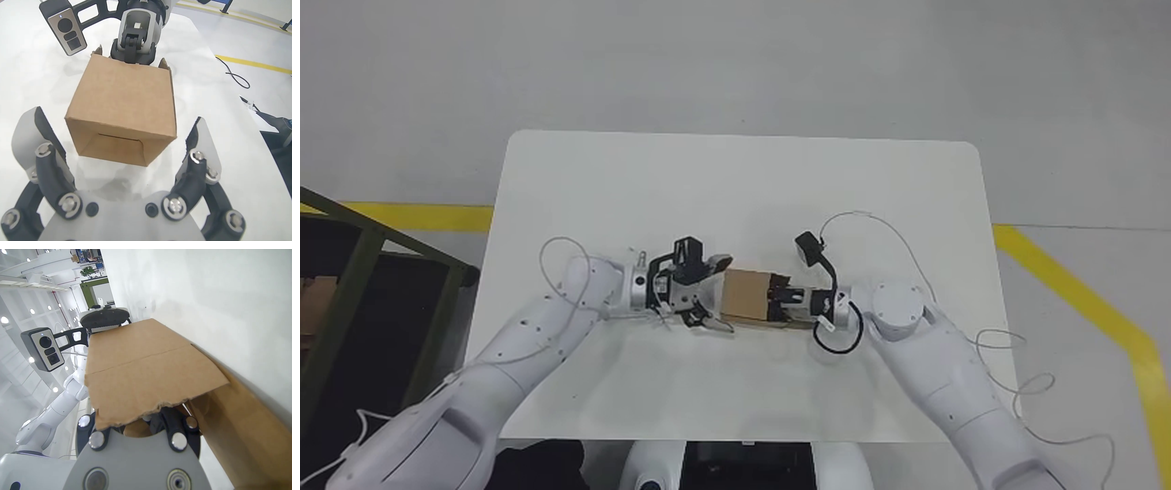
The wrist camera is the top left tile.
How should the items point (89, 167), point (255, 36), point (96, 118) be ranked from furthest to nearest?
point (255, 36) → point (89, 167) → point (96, 118)

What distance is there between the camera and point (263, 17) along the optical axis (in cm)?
282.0

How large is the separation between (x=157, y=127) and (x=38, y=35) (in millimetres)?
326

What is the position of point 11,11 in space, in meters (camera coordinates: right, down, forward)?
(-0.336, -0.276, 0.265)

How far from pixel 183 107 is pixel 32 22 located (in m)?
0.39

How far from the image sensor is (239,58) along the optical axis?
5.733ft

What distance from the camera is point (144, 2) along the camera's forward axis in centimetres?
16.4

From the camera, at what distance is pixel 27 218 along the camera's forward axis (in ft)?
0.19

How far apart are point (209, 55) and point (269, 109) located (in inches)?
52.61

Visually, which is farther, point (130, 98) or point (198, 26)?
point (198, 26)

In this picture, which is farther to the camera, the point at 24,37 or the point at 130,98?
the point at 24,37

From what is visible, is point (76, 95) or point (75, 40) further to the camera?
point (75, 40)

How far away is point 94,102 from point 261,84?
75.30 inches

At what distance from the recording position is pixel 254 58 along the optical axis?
5.993 feet

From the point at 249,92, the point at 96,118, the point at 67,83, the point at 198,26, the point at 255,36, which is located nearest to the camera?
the point at 96,118

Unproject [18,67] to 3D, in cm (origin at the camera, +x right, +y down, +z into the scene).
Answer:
(-20.8, -8.6, 18.8)

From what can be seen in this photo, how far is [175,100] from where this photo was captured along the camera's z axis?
24.2cm

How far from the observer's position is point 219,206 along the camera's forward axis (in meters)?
0.08

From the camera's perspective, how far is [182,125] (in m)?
0.22

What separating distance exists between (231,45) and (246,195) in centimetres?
227.9

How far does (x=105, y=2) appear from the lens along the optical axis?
17.0cm

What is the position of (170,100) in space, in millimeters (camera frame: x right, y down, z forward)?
(20, -16, 115)

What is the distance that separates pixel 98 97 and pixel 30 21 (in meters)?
0.36
